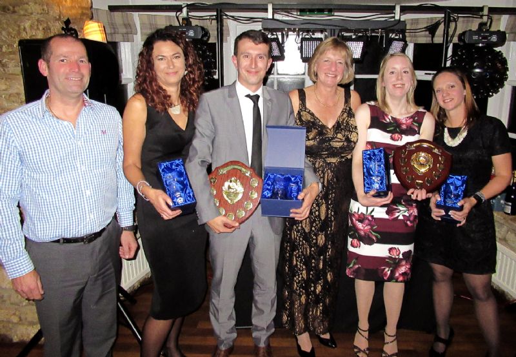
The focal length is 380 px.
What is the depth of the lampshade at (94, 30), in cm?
271.5
